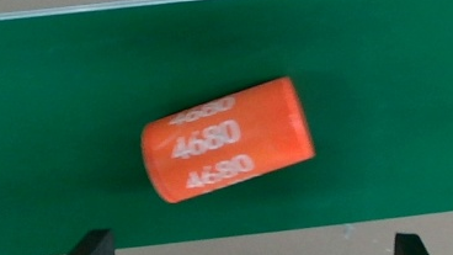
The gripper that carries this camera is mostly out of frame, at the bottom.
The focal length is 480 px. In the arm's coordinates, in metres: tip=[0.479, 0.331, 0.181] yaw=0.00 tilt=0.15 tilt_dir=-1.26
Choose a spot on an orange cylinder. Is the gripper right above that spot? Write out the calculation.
Orange cylinder: pixel (228, 141)
Going straight down, the gripper lands at: (259, 152)
Error right in the picture ≈ -0.016 m
Error up in the picture ≈ 0.005 m
Picture right, in the arm's axes = (cos(yaw), sin(yaw)) = (cos(0.00), sin(0.00)) = (1.000, 0.000)
Picture up, in the arm's axes = (-sin(yaw), cos(yaw)) = (0.000, 1.000)
Move = error right × picture right + error up × picture up = -0.016 × (1.000, 0.000) + 0.005 × (0.000, 1.000) = (-0.016, 0.005) m
Goal = tip + move = (0.479, 0.331) + (-0.016, 0.005) = (0.463, 0.336) m
Distance to move = √((-0.016)² + 0.005²) = 0.017 m
Lined up (within 0.02 m)? 0.017 < 0.02, so yes
